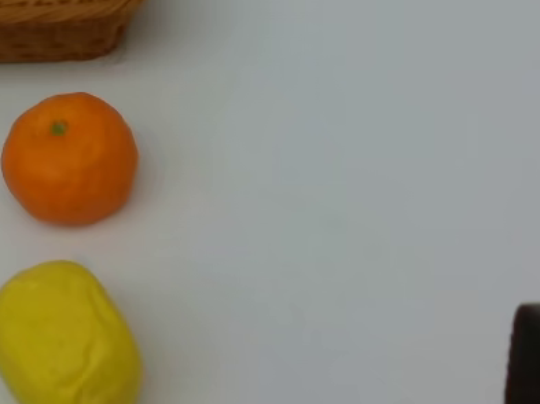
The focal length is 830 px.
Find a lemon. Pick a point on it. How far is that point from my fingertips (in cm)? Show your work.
Where the fingertips would meet: at (199, 354), depth ≈ 12.0 cm
Lemon: at (65, 352), depth ≈ 34.5 cm
Ahead = object depth - fingertip depth = 34.5 - 12.0 = 22.5 cm
Right of the fingertips ≈ -4.7 cm
Down from the fingertips ≈ 5.7 cm
Distance = √(ahead² + right² + down²) = √(22.5² + (-4.7)² + 5.7²) = 23.7 cm
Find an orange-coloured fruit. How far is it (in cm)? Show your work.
Pixel: (70, 149)
Opposite edges: (16, 197), (125, 125)
Apparent size = √((125 - 16)² + (197 - 125)²) = 131 px
Real size ≈ 6.8 cm
Distance from the camera = focal length · real size / apparent size = 830 · 6.8 / 131 = 43.1 cm
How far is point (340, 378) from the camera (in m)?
0.382
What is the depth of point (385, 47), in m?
0.532
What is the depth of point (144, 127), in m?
0.501
